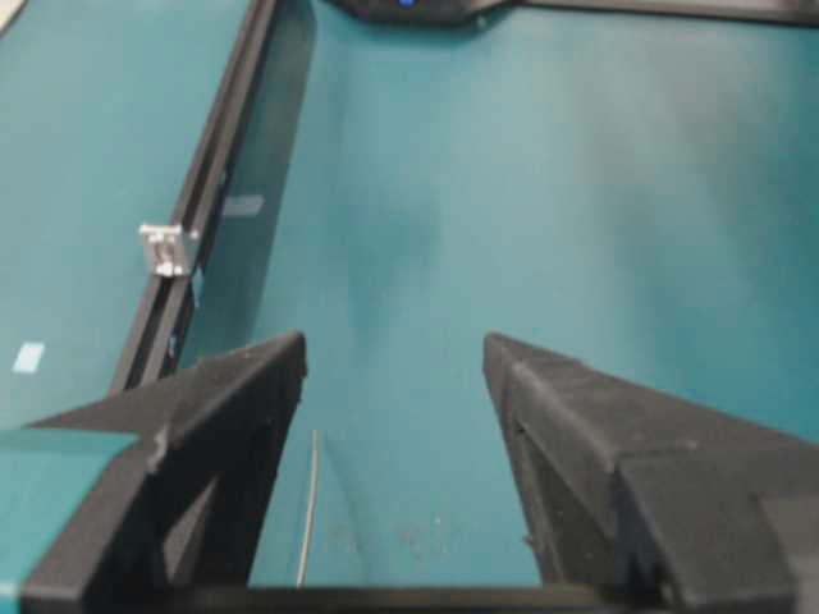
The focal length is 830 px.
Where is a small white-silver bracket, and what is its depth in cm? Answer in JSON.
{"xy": [169, 246], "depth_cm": 38.5}
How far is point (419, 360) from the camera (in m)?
0.420
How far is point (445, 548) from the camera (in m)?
0.348
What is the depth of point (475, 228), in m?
0.494
